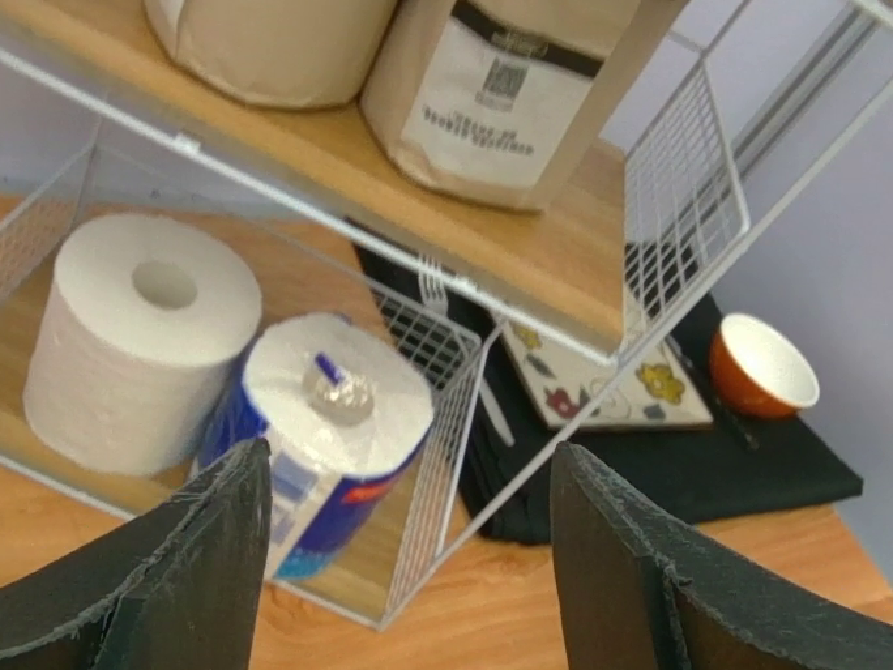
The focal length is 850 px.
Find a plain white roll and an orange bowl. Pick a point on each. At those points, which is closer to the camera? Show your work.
Plain white roll: at (156, 295), depth ≈ 46.5 cm
Orange bowl: at (764, 378), depth ≈ 81.4 cm
Comparison: 46.5 < 81.4
Closer: plain white roll
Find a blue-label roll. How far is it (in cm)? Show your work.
Position in the image: (329, 393)
Opposite edges: (232, 383), (380, 499)
Apparent span = √((380 - 232)² + (499 - 383)²) = 188 px
True span ≈ 9.4 cm
Depth = focal length × true span / apparent span = 850 × 9.4 / 188 = 42.5 cm
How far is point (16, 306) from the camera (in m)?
0.531
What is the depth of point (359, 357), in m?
0.469
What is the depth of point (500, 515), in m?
0.587
